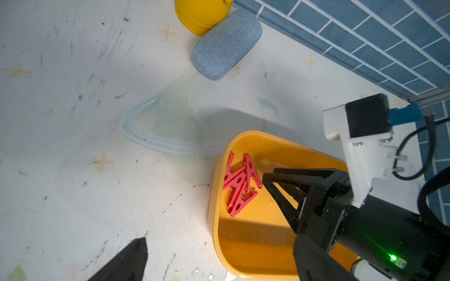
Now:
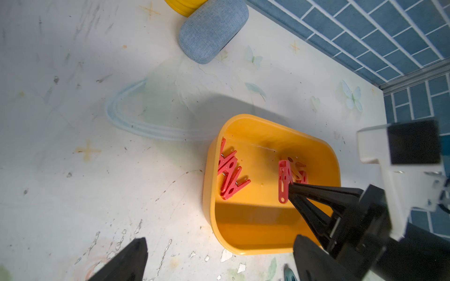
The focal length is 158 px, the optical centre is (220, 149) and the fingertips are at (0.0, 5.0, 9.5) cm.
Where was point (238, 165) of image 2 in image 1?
[246, 181]
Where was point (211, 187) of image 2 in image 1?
[216, 201]
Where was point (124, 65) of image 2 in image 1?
[141, 82]
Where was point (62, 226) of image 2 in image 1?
[74, 233]
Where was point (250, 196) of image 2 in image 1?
[258, 213]
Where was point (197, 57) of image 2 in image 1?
[209, 73]
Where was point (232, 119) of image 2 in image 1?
[241, 134]
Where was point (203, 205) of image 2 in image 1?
[208, 220]
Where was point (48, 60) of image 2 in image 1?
[75, 79]
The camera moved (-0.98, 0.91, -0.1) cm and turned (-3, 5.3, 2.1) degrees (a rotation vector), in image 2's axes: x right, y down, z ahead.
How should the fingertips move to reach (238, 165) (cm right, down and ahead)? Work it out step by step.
Match in image 1: (246, 181)
Lens distortion: small
Corrected for the turn = (246, 181) rotated by (3, -5.3, -2.1) degrees = (232, 171)
Disparity in x = 232 − 238 = -6 px, too small to triangulate
Depth by eye ≈ 26.9 cm
Right of the camera = (x − centre x) × depth / focal length = (238 − 220) × 26.9 / 158 = 3.1 cm
Down from the camera = (y − centre y) × depth / focal length = (165 − 149) × 26.9 / 158 = 2.7 cm
From the fingertips = (right, down, depth) − fingertips = (3.1, 2.7, 26.9) − (0.0, 5.0, 9.5) = (3.1, -2.3, 17.4) cm
Would the fingertips close on that exact spot? no
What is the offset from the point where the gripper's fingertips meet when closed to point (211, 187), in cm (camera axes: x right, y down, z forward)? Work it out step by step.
Match in image 1: (216, 201)
Lens distortion: small
Corrected for the turn = (216, 201) rotated by (3, -5.3, -2.1) degrees = (203, 193)
Disparity in x = 203 − 211 = -8 px, too small to triangulate
Depth by eye ≈ 17.9 cm
Right of the camera ≈ -1.0 cm
Down from the camera ≈ 4.0 cm
From the fingertips = (right, down, depth) − fingertips = (-1.0, 4.0, 17.9) − (0.0, 5.0, 9.5) = (-1.0, -1.0, 8.4) cm
Would the fingertips close on that exact spot? no
